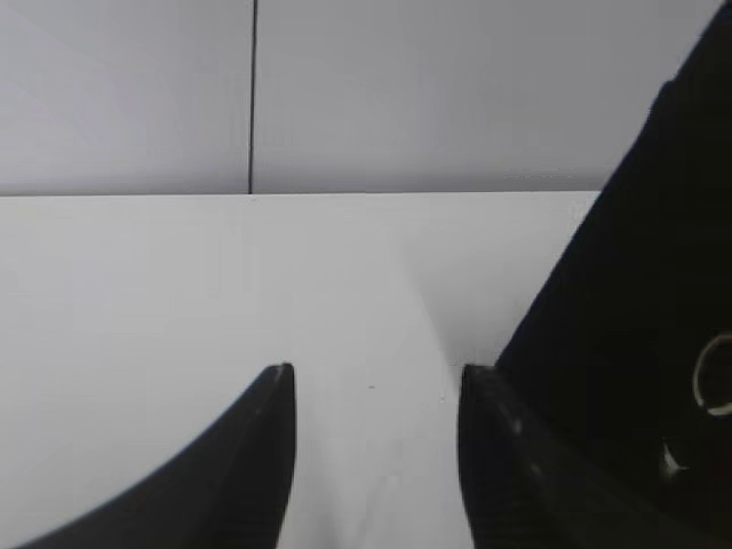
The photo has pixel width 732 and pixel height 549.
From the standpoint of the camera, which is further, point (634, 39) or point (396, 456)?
point (634, 39)

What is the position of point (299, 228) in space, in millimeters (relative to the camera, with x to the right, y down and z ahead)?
(-51, -22, 408)

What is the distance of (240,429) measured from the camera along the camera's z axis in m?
0.089

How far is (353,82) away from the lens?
1.382ft

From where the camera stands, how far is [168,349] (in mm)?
290

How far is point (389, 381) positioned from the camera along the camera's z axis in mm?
305

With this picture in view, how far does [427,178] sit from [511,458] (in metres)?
0.425

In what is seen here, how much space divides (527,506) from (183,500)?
0.044 m

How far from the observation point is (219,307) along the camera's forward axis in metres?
0.323

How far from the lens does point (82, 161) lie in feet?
1.328

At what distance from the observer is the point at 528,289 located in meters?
0.391

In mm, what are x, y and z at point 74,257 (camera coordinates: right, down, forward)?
(-176, 0, 337)

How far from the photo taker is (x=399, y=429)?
27.8cm

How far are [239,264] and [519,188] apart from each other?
0.290m

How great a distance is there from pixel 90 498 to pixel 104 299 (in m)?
0.124

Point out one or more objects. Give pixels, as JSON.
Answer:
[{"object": "small silver ring", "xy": [714, 378]}]

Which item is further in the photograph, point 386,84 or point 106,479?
point 386,84

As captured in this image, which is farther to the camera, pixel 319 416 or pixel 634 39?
pixel 634 39
